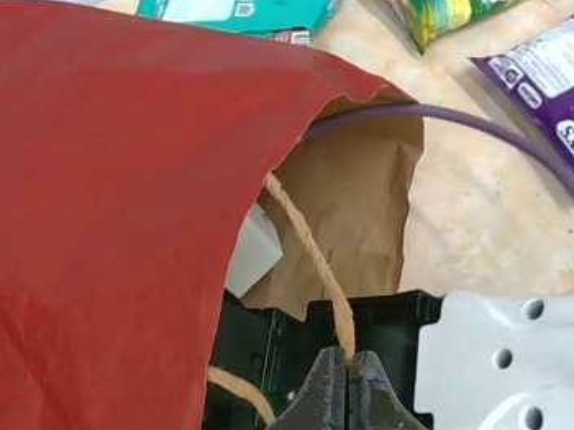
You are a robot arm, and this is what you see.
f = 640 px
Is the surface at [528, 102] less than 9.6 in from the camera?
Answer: No.
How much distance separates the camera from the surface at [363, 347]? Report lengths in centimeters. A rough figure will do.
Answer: 24 cm.
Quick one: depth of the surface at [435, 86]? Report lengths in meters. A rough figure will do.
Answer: 0.49 m.
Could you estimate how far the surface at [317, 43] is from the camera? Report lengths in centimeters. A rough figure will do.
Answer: 53 cm.
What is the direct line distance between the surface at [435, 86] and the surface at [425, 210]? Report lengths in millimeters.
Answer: 106 mm.
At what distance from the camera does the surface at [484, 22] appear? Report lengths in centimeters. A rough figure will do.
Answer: 51 cm.
